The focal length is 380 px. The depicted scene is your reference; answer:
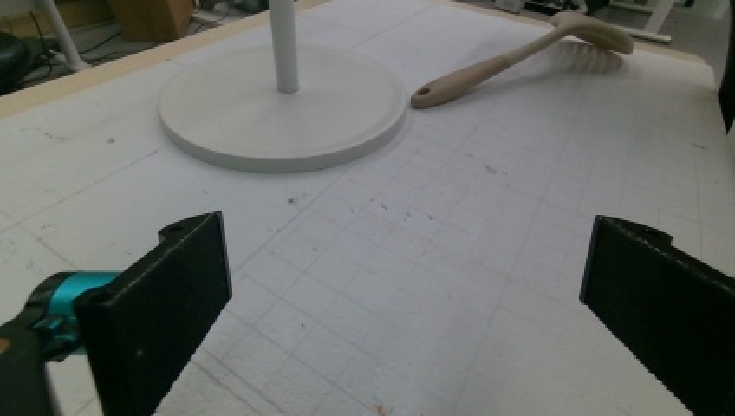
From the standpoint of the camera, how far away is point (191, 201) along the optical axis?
9.33 inches

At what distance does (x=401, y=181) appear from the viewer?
0.867 ft

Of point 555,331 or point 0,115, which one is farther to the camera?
point 0,115

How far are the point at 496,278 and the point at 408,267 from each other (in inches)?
1.93

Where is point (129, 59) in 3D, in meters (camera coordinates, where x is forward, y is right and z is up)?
(0.428, -0.274, 0.170)

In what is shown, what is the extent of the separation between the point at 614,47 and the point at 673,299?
20.16 inches

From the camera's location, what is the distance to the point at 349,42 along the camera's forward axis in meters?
0.449

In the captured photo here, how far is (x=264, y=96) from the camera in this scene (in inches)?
12.52

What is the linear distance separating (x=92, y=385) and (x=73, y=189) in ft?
0.468

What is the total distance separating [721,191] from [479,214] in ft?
0.638

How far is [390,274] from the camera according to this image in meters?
0.205

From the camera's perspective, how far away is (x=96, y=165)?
0.847 feet

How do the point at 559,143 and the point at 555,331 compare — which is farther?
the point at 559,143

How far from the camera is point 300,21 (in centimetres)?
49.3

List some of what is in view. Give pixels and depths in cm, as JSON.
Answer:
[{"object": "wooden brush", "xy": [520, 54], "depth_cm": 38.2}]

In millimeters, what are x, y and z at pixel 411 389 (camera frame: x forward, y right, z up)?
(162, 19, -78)

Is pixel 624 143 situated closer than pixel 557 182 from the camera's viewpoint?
No

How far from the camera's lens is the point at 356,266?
0.208m
